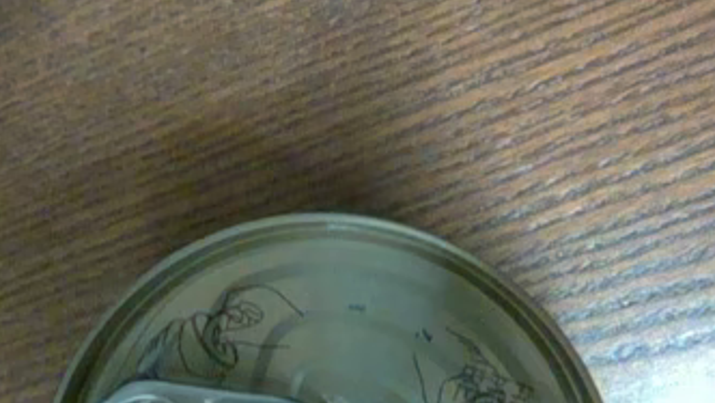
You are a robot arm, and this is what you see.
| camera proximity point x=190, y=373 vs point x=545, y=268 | point x=190, y=373 |
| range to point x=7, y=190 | 127 mm |
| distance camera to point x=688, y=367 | 124 mm |
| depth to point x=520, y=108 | 126 mm |
